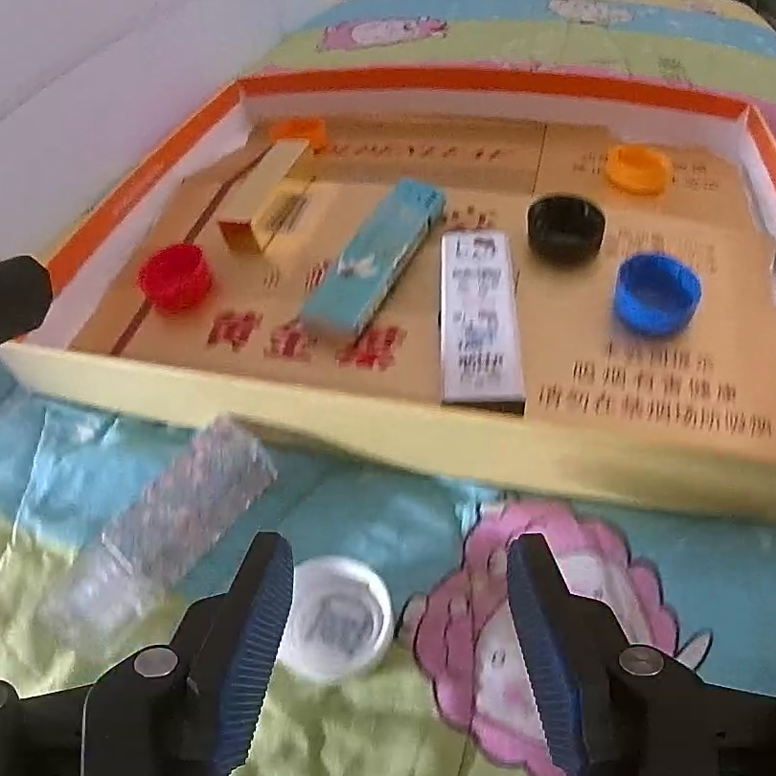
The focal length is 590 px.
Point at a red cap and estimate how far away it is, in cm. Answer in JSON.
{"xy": [173, 278], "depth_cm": 23.4}
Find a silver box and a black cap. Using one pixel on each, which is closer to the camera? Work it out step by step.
Silver box: at (480, 319), depth ≈ 18.8 cm
Black cap: at (566, 228), depth ≈ 21.7 cm
Comparison: 18.8 < 21.7
Answer: silver box
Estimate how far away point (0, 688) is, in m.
0.063
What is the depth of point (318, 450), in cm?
17.4
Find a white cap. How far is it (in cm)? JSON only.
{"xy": [339, 626], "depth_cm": 13.9}
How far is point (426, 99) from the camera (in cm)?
30.2
